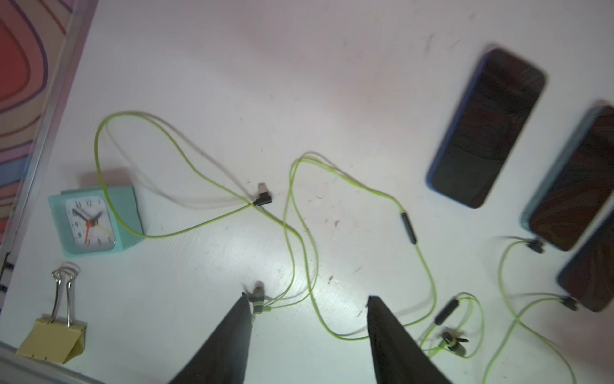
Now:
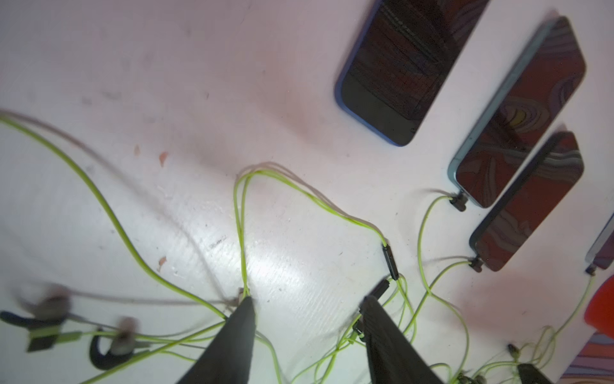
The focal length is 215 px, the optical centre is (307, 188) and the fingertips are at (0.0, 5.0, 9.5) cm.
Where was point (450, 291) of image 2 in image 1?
[541, 324]
